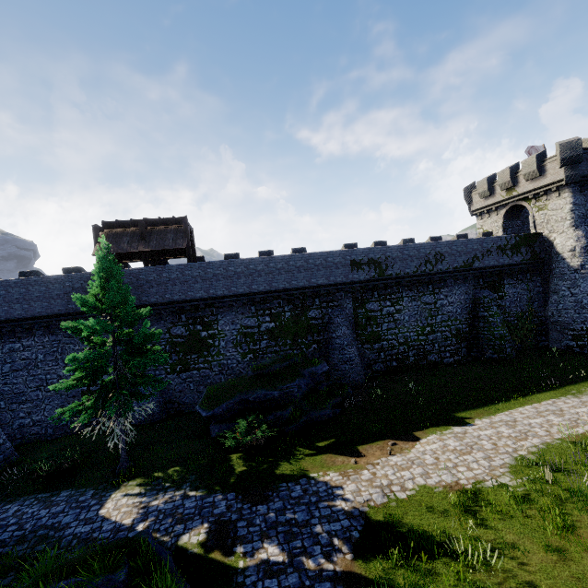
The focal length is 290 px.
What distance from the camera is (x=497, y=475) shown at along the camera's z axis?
1069 cm

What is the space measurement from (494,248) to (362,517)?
2474 centimetres

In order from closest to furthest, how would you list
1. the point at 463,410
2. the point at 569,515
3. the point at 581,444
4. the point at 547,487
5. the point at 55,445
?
1. the point at 569,515
2. the point at 547,487
3. the point at 581,444
4. the point at 463,410
5. the point at 55,445

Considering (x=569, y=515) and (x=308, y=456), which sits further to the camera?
(x=308, y=456)

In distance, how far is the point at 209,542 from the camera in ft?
29.3

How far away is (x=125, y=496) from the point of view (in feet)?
38.9

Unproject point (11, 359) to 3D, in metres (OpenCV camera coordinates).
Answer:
(-18.41, 4.30, 19.24)

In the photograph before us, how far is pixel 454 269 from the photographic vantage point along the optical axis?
81.3 feet

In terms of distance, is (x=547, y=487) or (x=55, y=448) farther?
(x=55, y=448)

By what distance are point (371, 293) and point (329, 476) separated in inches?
594

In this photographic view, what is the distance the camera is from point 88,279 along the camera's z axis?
773 inches

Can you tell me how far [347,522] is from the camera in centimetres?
936

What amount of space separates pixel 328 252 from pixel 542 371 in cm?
1671

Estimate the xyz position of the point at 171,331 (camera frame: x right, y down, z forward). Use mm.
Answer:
(-8724, 2673, 21097)

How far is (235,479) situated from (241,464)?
1.02 m

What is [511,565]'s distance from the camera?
24.0 feet

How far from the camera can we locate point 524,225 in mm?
32614

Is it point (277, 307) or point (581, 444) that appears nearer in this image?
point (581, 444)

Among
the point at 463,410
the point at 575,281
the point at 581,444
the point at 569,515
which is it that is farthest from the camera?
the point at 575,281

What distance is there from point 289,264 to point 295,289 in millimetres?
1990

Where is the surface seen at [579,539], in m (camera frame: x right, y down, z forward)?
(7.37, 6.34, 7.61)

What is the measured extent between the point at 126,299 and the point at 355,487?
40.4 feet

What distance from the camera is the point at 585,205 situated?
2416cm
